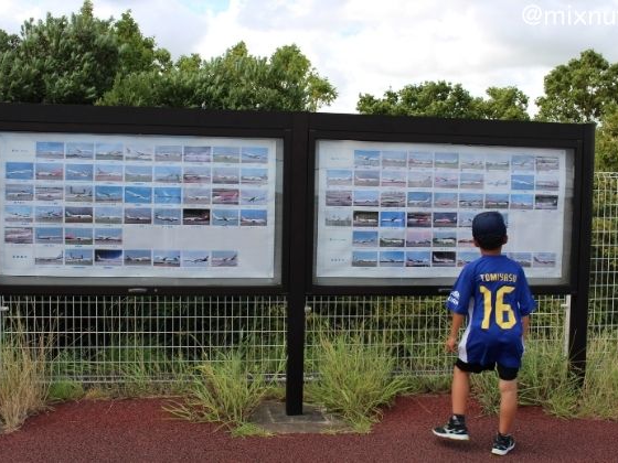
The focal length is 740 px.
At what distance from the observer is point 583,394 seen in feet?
19.2

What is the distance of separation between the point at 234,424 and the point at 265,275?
3.60 ft

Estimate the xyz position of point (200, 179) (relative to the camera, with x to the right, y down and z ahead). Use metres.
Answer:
(-0.79, -0.38, 5.39)

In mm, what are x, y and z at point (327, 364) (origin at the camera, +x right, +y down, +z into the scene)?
(141, 1029, 5738)

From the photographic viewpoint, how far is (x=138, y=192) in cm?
534

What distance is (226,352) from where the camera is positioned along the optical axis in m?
6.42

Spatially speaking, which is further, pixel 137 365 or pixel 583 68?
pixel 583 68

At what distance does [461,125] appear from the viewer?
5599mm

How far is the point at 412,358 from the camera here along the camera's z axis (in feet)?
22.0

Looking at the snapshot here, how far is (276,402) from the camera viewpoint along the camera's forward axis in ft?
19.5

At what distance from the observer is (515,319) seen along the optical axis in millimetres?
4814

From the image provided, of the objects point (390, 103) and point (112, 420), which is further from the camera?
point (390, 103)

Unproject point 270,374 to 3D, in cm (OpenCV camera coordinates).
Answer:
(-33, 124, 643)

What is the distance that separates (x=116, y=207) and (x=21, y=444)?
5.64ft

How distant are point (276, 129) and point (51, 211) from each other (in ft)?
5.62

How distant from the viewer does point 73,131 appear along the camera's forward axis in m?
5.24

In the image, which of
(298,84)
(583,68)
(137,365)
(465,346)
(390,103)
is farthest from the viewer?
(583,68)

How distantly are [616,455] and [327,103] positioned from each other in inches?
1284

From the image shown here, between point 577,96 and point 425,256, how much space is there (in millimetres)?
27565

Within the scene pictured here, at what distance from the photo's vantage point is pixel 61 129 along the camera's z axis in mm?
5224

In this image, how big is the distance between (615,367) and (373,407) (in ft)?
6.76

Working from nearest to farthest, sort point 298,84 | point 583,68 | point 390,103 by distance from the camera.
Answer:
point 298,84, point 390,103, point 583,68

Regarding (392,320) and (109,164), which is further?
(392,320)
